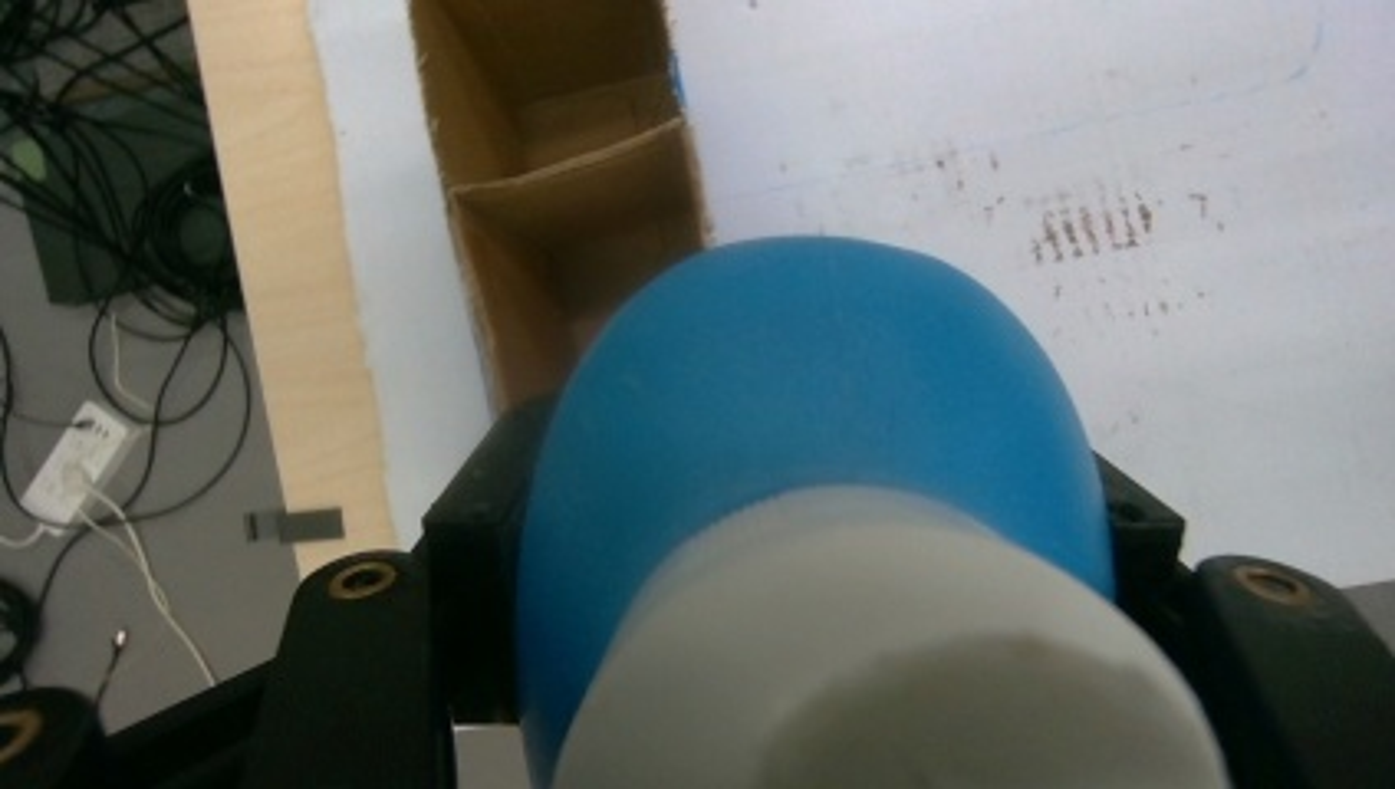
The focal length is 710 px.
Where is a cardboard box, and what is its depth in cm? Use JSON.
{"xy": [560, 129], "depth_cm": 43.1}
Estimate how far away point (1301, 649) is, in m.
0.07
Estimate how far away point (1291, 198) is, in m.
0.42
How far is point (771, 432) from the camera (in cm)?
8.0
